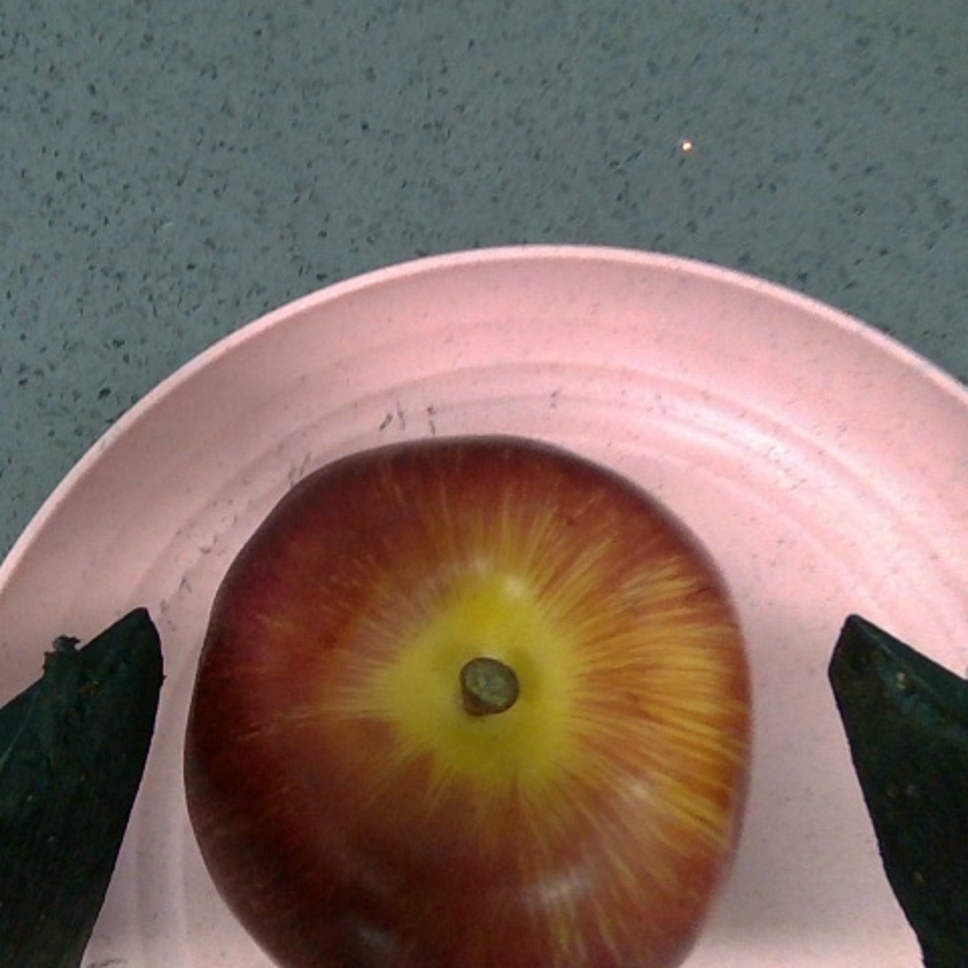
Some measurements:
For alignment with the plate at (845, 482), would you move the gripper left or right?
Right

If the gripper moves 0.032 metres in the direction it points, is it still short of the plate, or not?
Yes

